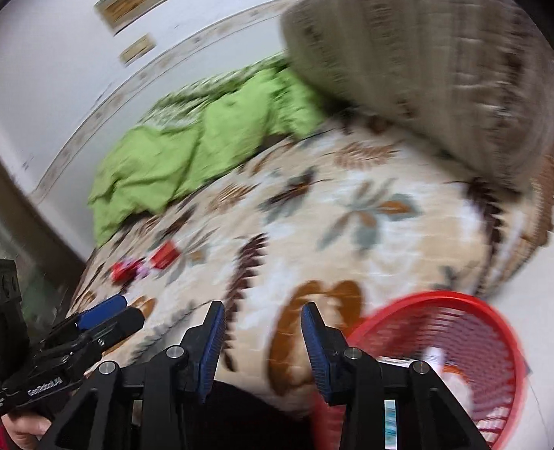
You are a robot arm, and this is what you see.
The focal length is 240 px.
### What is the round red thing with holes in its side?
It looks like a red plastic basket with a few items inside.

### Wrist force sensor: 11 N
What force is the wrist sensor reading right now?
It reads 11 N.

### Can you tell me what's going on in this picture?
A black gripper is held over a surface covered in leaf-patterned fabric, with a bright green cloth, some small red items and a red basket around it.

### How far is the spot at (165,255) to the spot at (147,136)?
~0.542 metres.

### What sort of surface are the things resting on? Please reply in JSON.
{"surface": "fabric with a leaf pattern", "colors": ["cream", "brown", "grey-green"]}

